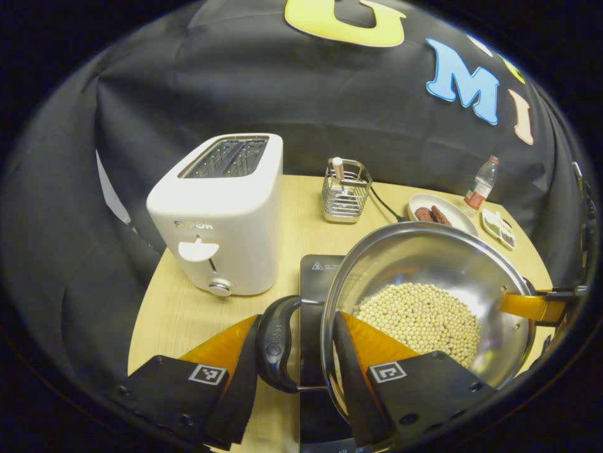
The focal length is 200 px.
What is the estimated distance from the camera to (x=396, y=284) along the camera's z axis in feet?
0.751

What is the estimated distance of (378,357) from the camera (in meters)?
0.077

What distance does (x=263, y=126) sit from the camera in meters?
0.422

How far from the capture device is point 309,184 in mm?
514

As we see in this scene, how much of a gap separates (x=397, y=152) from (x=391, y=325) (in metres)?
0.510

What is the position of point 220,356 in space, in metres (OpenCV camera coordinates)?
(-0.042, 0.079, 0.079)

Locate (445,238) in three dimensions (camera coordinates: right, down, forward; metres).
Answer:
(0.189, 0.016, 0.213)

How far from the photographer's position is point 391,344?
0.088 metres

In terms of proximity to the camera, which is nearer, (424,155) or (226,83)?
(226,83)

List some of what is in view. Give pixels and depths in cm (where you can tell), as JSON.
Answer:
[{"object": "steel pot", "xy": [445, 263], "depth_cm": 22.5}, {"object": "black induction cooktop", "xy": [315, 277], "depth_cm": 24.8}, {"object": "white toaster", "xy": [222, 213], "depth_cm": 15.8}, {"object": "wire basket", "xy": [346, 192]}]

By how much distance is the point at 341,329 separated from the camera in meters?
0.113

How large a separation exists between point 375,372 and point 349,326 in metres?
0.057

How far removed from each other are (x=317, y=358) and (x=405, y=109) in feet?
2.048

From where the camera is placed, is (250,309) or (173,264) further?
(173,264)

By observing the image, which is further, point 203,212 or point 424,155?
point 424,155

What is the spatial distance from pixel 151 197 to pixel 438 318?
365 millimetres

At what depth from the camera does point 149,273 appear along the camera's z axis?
0.489 meters

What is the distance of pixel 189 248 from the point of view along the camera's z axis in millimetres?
168
